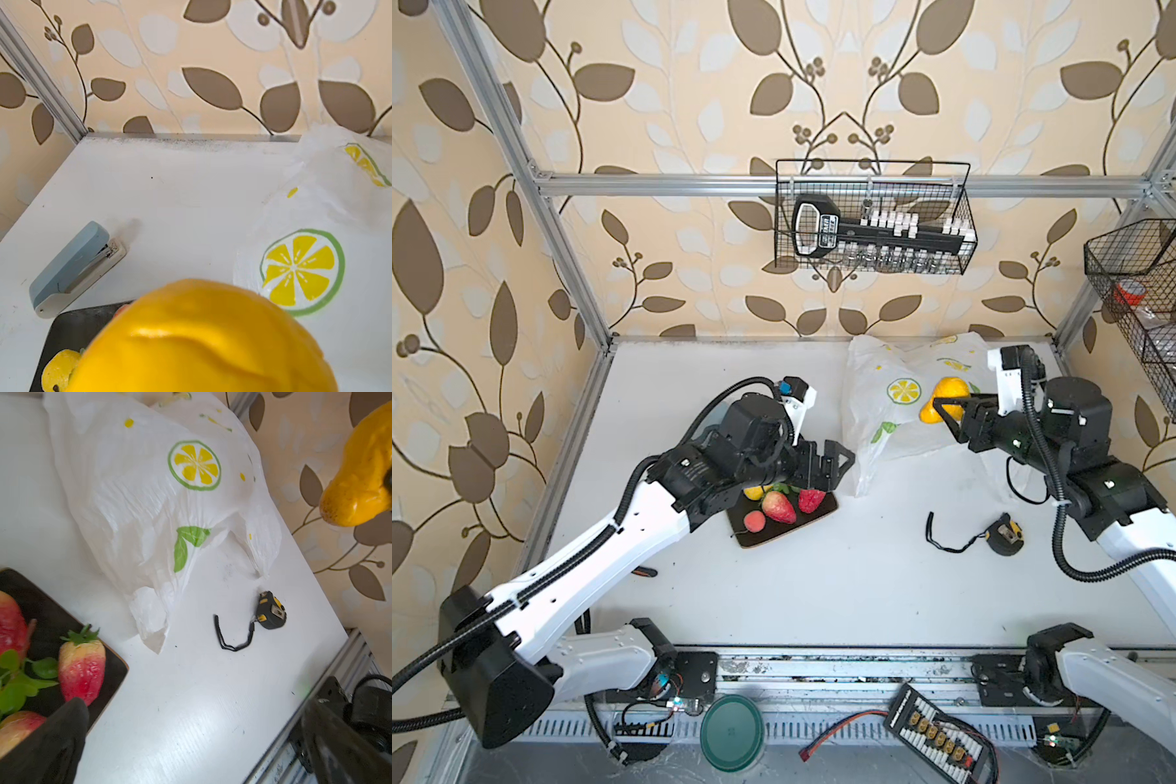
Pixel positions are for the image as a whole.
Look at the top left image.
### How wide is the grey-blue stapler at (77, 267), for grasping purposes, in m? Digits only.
0.07

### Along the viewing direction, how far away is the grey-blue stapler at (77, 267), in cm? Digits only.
55

